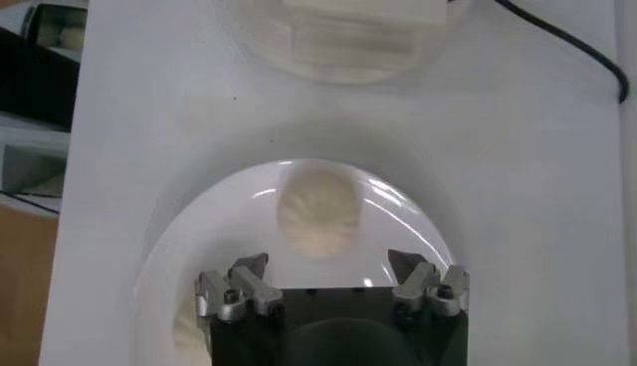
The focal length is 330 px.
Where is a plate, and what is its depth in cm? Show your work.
Location: (224, 229)
Edge pixels: (135, 294), (409, 199)
Apparent size = √((409 − 135)² + (294 − 199)²) = 290 px
Actual size ≈ 27.2 cm
Depth = focal length × actual size / apparent size = 330 × 27.2 / 290 = 31.0 cm
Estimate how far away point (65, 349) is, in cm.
30.9
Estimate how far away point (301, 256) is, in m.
0.331
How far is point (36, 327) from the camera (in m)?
0.989
